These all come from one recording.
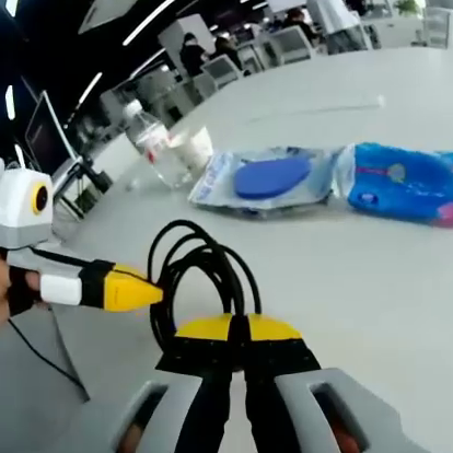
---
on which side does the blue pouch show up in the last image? Right
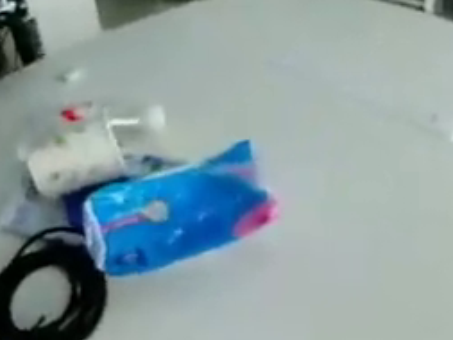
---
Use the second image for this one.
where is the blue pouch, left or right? Left
